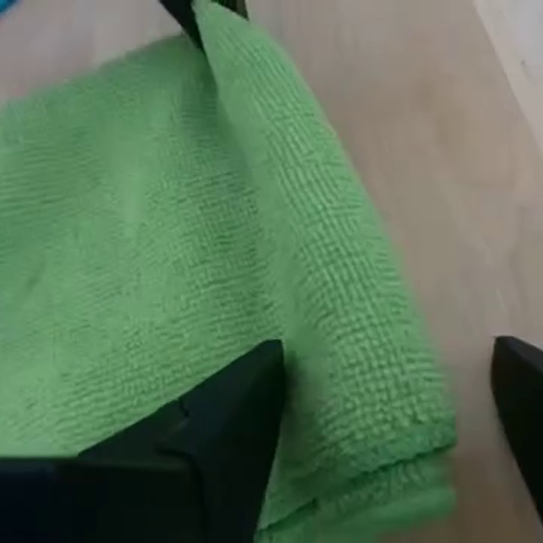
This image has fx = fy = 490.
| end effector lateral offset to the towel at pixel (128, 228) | left: 7.3 cm |
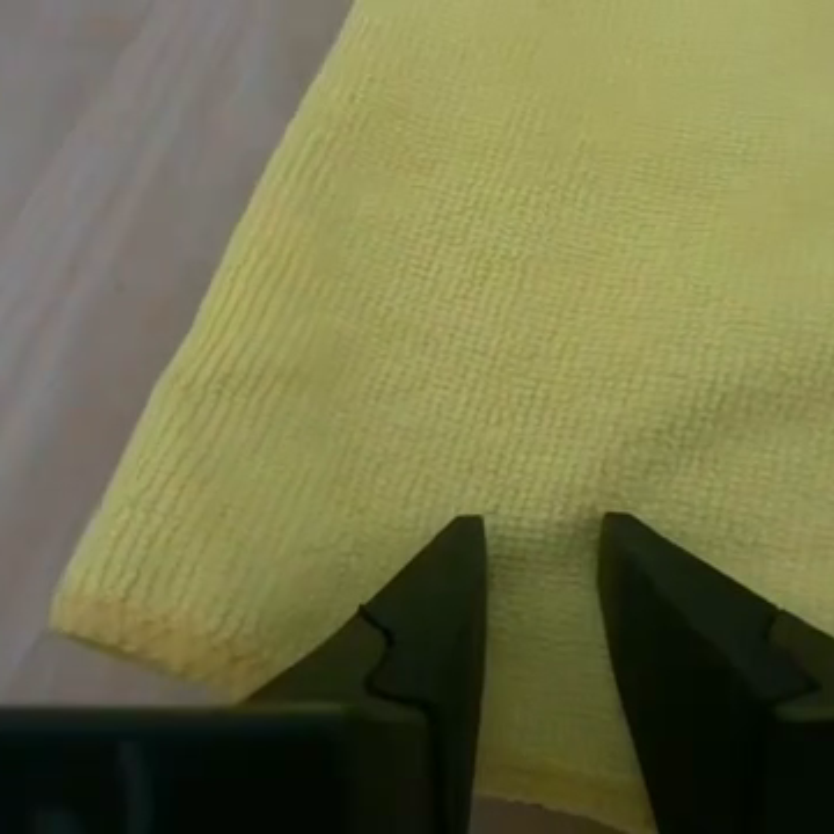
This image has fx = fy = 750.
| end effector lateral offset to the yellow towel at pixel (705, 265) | right: 2.5 cm |
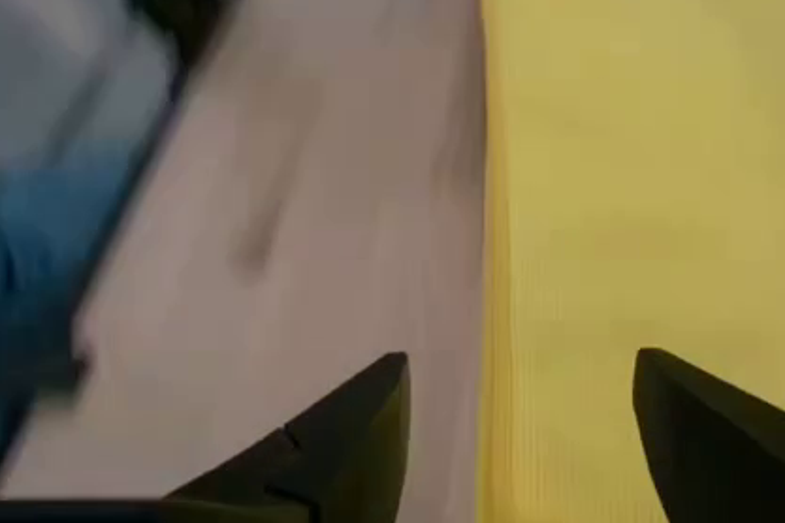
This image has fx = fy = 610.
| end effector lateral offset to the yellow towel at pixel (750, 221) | right: 8.1 cm |
